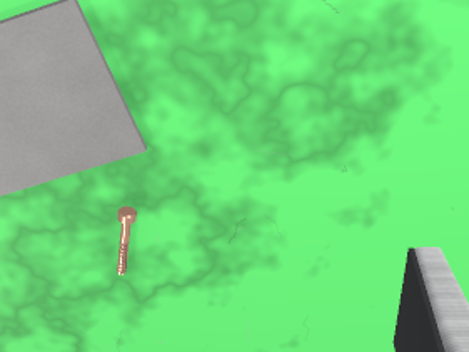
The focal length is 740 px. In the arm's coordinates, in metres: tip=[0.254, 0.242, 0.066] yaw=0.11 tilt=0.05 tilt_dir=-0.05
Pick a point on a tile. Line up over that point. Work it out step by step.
Tile: at (30, 97)
Where the gripper would land: (175, 59)
Error right in the picture ≈ -0.040 m
Error up in the picture ≈ -0.009 m
Picture right, in the arm's axes = (cos(yaw), sin(yaw)) = (cos(0.11), sin(0.11)) = (0.994, 0.110)
Picture up, in the arm's axes = (-sin(yaw), cos(yaw)) = (-0.110, 0.994)
Move = error right × picture right + error up × picture up = -0.040 × (0.994, 0.110) + (-0.009) × (-0.110, 0.994) = (-0.039, -0.013) m
Goal = tip + move = (0.254, 0.242) + (-0.039, -0.013) = (0.215, 0.229) m
Distance to move = √((-0.039)² + (-0.013)²) = 0.041 m
Already lined up (within 0.02 m)? 0.041 ≥ 0.02, so no
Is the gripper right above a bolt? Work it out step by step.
Bolt: at (126, 221)
Where the gripper would land: (175, 59)
Error right in the picture ≈ -0.018 m
Error up in the picture ≈ -0.049 m
Picture right, in the arm's axes = (cos(yaw), sin(yaw)) = (cos(0.11), sin(0.11)) = (0.994, 0.110)
Picture up, in the arm's axes = (-sin(yaw), cos(yaw)) = (-0.110, 0.994)
Move = error right × picture right + error up × picture up = -0.018 × (0.994, 0.110) + (-0.049) × (-0.110, 0.994) = (-0.013, -0.051) m
Goal = tip + move = (0.254, 0.242) + (-0.013, -0.051) = (0.241, 0.191) m
Distance to move = √((-0.013)² + (-0.051)²) = 0.053 m
Lined up (within 0.02 m)? 0.053 ≥ 0.02, so no
